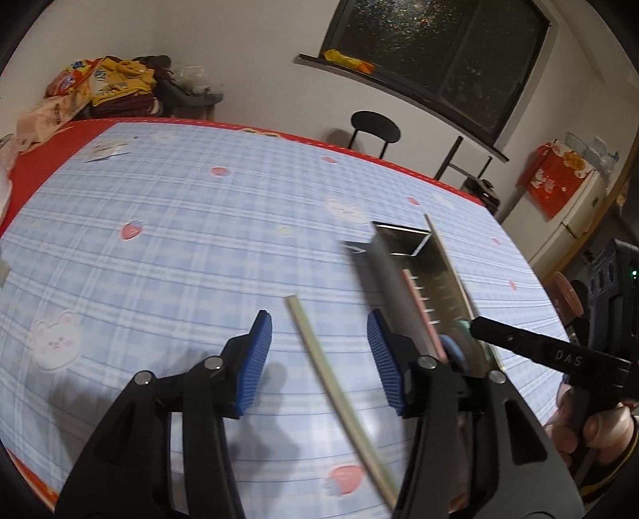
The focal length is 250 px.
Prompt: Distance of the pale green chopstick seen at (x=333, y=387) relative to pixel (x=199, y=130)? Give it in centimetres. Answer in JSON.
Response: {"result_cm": 48.5}

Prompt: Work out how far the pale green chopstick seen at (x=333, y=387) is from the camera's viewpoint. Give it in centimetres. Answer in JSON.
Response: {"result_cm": 16.8}

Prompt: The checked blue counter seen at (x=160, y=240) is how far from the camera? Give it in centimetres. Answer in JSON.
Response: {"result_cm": 20.7}

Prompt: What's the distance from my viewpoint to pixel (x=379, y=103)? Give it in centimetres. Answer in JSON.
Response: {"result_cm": 108.2}

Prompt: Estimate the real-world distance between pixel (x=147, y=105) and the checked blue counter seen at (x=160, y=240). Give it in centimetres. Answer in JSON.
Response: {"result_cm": 65.5}

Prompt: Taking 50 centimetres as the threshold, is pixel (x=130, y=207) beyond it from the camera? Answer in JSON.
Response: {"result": false}

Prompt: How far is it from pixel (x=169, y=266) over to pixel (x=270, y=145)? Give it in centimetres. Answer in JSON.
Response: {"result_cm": 32.7}

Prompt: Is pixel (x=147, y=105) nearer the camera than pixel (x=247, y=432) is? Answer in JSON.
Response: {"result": false}

